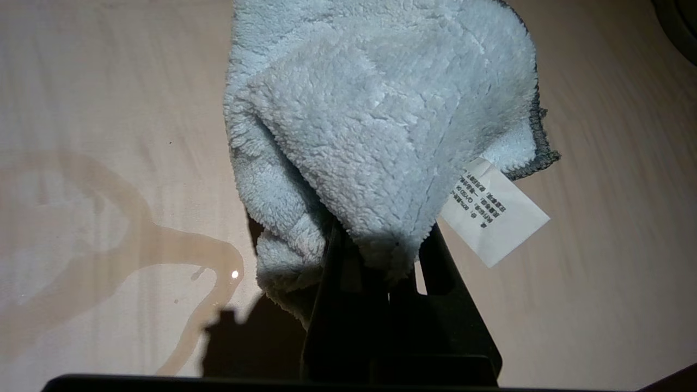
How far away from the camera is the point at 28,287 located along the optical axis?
17.5 centimetres

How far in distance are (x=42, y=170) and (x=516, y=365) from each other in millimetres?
306

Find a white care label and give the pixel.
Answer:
[493, 209]

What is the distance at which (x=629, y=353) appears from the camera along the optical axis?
0.833 feet

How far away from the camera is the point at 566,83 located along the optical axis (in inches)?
12.22

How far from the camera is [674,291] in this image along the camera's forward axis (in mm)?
279

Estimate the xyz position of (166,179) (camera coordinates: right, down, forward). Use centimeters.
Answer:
(-10.8, -1.3, 20.6)

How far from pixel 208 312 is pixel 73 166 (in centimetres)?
11.2

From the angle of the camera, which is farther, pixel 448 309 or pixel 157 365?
pixel 157 365

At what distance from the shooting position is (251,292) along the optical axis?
7.93 inches

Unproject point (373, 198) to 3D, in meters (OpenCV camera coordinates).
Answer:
(0.006, -0.001, 0.088)

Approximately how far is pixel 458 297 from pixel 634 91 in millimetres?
367

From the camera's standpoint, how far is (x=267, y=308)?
20.1 centimetres

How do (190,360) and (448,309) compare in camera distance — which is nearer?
(448,309)

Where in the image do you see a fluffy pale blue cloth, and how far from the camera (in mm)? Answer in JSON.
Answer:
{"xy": [375, 109], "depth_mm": 88}

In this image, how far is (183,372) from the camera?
0.18 m

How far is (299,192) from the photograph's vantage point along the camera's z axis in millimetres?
108

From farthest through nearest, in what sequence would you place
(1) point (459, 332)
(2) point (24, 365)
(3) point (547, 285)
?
(3) point (547, 285)
(2) point (24, 365)
(1) point (459, 332)

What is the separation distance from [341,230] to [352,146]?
0.085 ft
